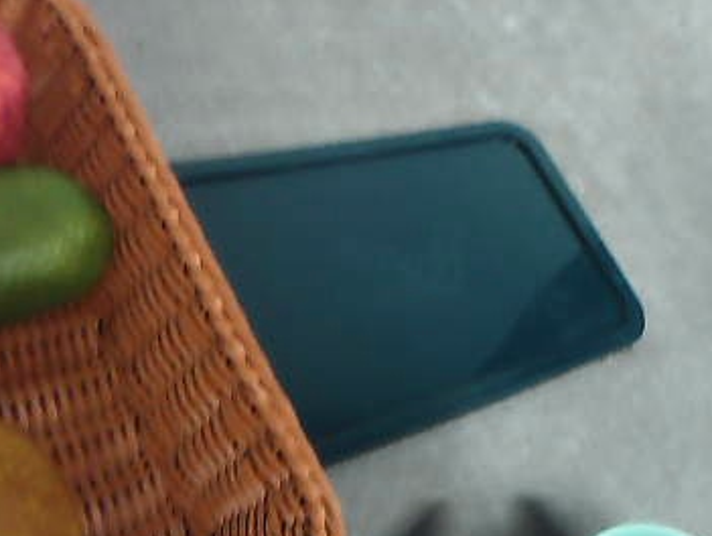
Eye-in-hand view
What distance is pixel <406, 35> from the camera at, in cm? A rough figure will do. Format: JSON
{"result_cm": 59}

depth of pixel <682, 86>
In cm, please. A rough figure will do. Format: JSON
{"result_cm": 69}

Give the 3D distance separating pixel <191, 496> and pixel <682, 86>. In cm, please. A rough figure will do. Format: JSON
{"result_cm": 51}

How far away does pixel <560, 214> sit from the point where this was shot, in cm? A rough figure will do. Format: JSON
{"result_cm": 55}

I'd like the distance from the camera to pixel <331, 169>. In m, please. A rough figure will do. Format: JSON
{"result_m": 0.50}

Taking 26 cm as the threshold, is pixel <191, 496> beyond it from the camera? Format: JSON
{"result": true}

